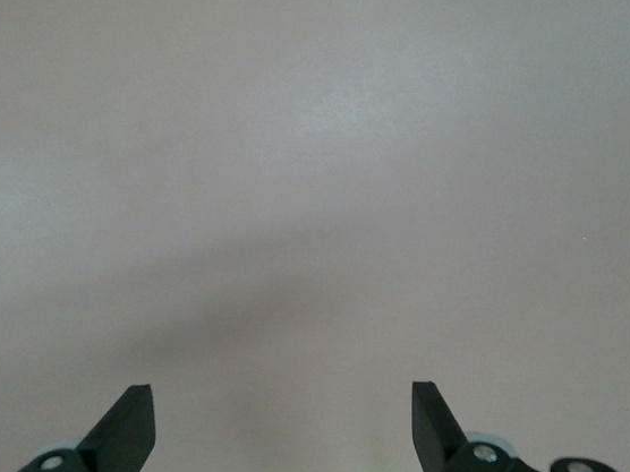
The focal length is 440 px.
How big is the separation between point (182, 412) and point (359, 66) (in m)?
0.571

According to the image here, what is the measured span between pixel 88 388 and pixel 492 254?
635 mm

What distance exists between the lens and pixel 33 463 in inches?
4.27

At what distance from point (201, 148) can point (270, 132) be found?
9.9 centimetres

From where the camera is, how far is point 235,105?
603 millimetres

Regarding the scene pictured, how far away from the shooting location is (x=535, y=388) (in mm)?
670

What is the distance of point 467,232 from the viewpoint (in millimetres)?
632

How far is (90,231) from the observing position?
625 mm

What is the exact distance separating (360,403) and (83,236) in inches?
18.89

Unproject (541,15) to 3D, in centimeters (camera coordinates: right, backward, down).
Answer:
(30.7, -58.9, -30.0)

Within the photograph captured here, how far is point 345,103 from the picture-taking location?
0.604 metres

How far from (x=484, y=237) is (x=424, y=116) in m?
0.194

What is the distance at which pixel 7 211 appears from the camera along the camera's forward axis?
2.028 feet

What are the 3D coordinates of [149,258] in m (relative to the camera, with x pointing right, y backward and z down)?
(-0.240, -0.632, 0.033)

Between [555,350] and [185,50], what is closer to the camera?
[185,50]

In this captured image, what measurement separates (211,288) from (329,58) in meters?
0.364

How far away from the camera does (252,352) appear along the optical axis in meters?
0.655

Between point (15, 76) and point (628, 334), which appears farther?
point (628, 334)

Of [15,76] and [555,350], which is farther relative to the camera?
[555,350]

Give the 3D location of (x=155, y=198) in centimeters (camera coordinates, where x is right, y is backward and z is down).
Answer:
(-22.6, -61.9, -5.3)

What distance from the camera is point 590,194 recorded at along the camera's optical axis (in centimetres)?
62.6
